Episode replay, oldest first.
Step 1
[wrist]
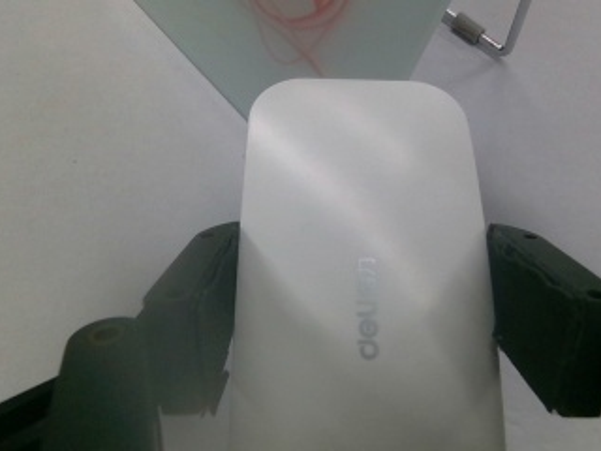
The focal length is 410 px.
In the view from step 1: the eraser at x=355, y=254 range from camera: 82 mm
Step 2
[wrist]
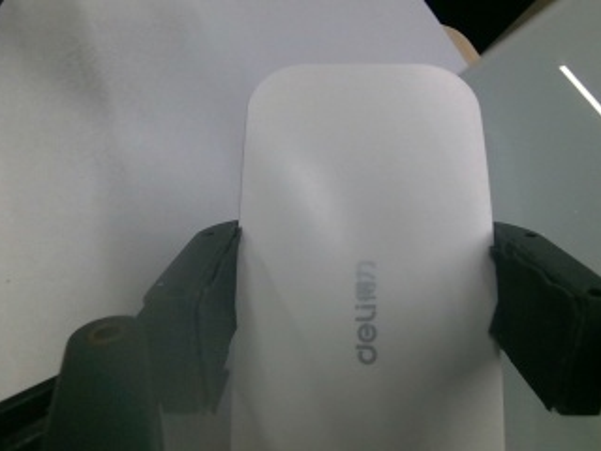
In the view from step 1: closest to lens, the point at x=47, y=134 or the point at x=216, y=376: the point at x=216, y=376
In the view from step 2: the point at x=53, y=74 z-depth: 198 mm
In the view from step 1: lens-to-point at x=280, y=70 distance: 171 mm
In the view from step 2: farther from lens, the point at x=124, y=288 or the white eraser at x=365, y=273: the point at x=124, y=288
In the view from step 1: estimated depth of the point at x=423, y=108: 96 mm
